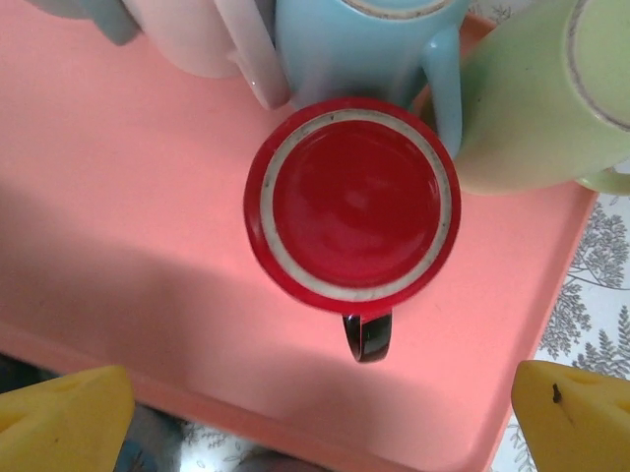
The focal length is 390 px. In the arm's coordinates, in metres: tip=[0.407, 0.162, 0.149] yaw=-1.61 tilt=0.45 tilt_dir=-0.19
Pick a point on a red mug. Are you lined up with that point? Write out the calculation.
Red mug: at (351, 197)
Going straight down, the gripper lands at: (303, 300)
Error right in the image ≈ 0.016 m
Error up in the image ≈ 0.050 m
Image right, in the arm's axes = (cos(yaw), sin(yaw)) = (cos(-1.61), sin(-1.61)) = (-0.039, -0.999)
Image up, in the arm's axes = (-sin(yaw), cos(yaw)) = (0.999, -0.039)
Move = error right · image right + error up · image up = 0.016 · (-0.039, -0.999) + 0.050 · (0.999, -0.039) = (0.049, -0.018) m
New position = tip + move = (0.407, 0.162) + (0.049, -0.018) = (0.456, 0.144) m
Distance to move = √(0.049² + (-0.018)²) = 0.052 m
Lined up (within 0.02 m)? 0.052 ≥ 0.02, so no
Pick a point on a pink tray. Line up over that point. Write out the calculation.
Pink tray: at (128, 246)
Going straight down, the gripper lands at: (303, 300)
Error right in the image ≈ -0.098 m
Error up in the image ≈ 0.033 m
Image right, in the arm's axes = (cos(yaw), sin(yaw)) = (cos(-1.61), sin(-1.61)) = (-0.039, -0.999)
Image up, in the arm's axes = (-sin(yaw), cos(yaw)) = (0.999, -0.039)
Move = error right · image right + error up · image up = -0.098 · (-0.039, -0.999) + 0.033 · (0.999, -0.039) = (0.037, 0.097) m
New position = tip + move = (0.407, 0.162) + (0.037, 0.097) = (0.444, 0.259) m
Distance to move = √(0.037² + 0.097²) = 0.104 m
Already lined up (within 0.02 m)? 0.104 ≥ 0.02, so no
